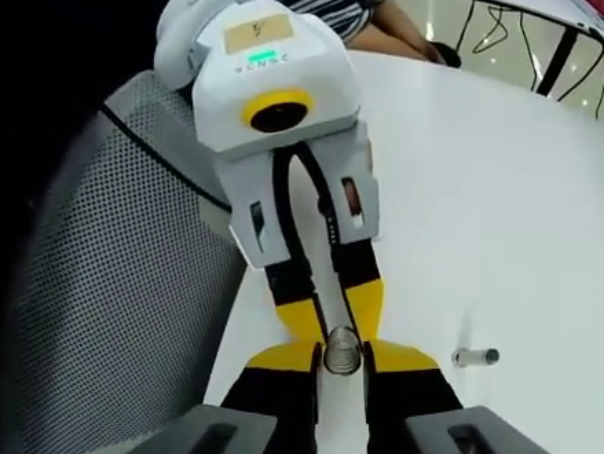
what is distance of the surface at (x=319, y=290) to the camera
[inches] Number only. 9.6
What depth would a depth sensor at the camera report for the surface at (x=388, y=279)? [inches] Number only. 9.4
i need the depth for the surface at (x=407, y=150)
[inches] Number only. 11.7
What depth does the camera see the surface at (x=348, y=92) at? [inches] Number only. 4.1
Find the depth of the surface at (x=136, y=234). [inches] Number only. 7.6
Please compute the straight-line distance between the surface at (x=191, y=325) and the surface at (x=407, y=150). [inches] Number only. 11.1
From the camera's point of view, is the surface at (x=105, y=246) or the surface at (x=191, y=325) farther away? surface at (x=191, y=325)
